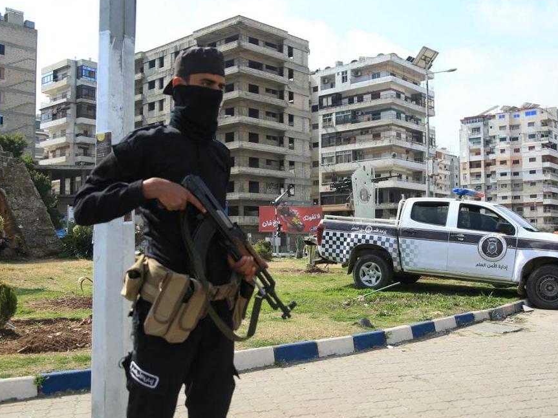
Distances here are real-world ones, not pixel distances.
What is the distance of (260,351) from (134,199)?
3.79m

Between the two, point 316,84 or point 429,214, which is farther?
point 316,84

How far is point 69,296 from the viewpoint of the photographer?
376 inches

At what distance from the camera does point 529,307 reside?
956 centimetres

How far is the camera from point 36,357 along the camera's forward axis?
512 cm

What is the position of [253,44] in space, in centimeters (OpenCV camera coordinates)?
(-270, -1759, 5644)

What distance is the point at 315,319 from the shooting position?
7642 millimetres

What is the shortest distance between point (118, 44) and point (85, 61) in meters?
73.4

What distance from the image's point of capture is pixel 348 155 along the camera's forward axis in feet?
216

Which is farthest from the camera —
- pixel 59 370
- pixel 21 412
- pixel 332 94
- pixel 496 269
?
pixel 332 94

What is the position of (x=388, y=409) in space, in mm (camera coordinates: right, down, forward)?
(849, 1557, 4114)

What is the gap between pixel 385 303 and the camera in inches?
358

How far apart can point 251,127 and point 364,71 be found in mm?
19010

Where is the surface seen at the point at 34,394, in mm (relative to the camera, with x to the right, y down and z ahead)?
(-2011, 1527, 4326)

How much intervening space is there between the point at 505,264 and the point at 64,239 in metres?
15.9

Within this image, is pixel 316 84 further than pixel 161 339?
Yes

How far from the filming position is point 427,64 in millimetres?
58456

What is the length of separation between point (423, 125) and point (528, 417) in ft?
227

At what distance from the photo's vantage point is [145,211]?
219cm

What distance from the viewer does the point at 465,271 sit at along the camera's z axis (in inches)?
392

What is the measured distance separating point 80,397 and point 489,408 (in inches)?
129

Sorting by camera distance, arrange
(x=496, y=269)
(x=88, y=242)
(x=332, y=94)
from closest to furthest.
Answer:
(x=496, y=269)
(x=88, y=242)
(x=332, y=94)

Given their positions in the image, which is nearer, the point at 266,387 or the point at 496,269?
the point at 266,387
